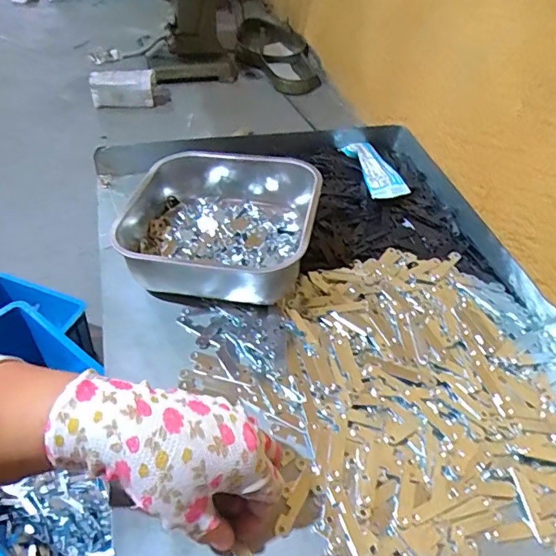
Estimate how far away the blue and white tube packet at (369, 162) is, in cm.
62.1
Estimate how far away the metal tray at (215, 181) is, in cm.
50.6
